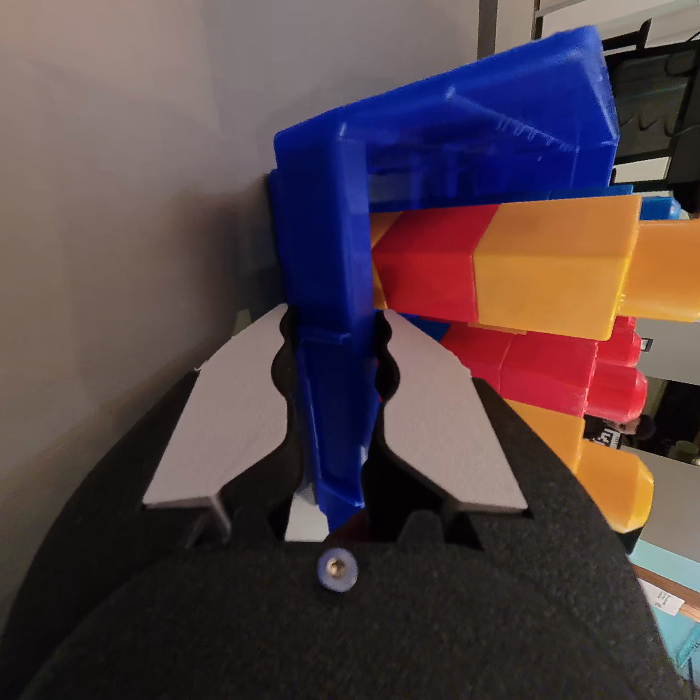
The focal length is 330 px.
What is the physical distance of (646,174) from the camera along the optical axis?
1.88 m

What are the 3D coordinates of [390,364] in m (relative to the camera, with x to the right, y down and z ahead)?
(0.011, 0.004, 0.098)

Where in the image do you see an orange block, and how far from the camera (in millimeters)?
[582, 458], 128 millimeters

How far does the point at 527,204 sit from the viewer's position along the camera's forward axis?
0.11 metres

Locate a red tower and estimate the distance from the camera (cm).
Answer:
(539, 373), 13.6 cm

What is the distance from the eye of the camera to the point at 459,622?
0.152 ft

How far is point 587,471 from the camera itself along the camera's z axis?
124 mm

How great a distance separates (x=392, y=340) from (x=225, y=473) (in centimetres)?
6.2

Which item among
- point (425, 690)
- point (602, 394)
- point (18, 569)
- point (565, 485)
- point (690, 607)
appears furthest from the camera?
point (690, 607)

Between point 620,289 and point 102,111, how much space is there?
5.82 inches

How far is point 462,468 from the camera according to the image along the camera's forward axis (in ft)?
0.23

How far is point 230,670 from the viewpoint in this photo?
1.60 inches

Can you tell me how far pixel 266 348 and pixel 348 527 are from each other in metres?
0.07

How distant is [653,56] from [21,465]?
2.22 meters

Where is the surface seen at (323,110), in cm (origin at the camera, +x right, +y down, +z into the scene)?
(-1.2, -10.9, 14.6)

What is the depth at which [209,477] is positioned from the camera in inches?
2.56

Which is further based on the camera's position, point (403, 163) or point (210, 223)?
point (403, 163)

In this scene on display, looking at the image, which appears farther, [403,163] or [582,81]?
[403,163]

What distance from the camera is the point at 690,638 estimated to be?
14.569 feet
